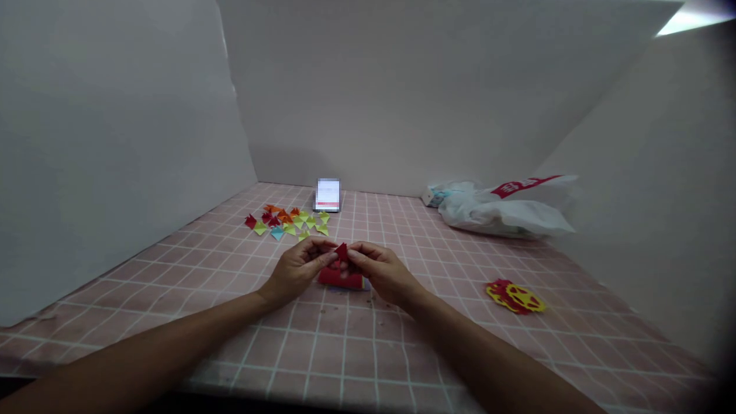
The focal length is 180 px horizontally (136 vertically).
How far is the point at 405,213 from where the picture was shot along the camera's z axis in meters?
0.606

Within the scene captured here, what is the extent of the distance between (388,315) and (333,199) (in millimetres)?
394

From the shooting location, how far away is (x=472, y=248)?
494mm

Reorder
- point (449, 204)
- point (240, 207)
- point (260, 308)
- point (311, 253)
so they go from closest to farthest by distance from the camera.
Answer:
point (260, 308) → point (311, 253) → point (240, 207) → point (449, 204)

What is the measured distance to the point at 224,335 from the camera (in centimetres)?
19.3

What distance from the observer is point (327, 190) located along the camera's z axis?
0.573m

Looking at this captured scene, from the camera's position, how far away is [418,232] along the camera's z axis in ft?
1.699

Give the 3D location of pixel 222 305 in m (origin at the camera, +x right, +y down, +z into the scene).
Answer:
(-0.180, 0.163, 0.194)

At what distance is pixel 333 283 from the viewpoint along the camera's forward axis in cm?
30.0

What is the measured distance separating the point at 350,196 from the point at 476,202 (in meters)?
0.375

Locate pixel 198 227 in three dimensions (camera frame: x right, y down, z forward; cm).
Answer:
(-40.2, 6.4, 37.1)

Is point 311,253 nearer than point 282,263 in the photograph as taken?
No

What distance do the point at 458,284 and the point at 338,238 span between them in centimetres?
26.8

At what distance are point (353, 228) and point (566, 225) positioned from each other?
1.563 ft

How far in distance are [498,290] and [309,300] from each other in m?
0.352

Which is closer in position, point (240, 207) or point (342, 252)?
point (342, 252)

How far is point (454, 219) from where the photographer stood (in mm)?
542

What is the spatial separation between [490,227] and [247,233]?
612 mm

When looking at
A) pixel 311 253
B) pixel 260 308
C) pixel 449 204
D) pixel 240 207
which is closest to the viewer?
pixel 260 308

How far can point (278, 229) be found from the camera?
414 millimetres

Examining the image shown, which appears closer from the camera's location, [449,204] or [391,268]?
[391,268]

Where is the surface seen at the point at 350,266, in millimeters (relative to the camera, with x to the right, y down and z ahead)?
(-29, 124, 280)

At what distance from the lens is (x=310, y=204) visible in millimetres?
555
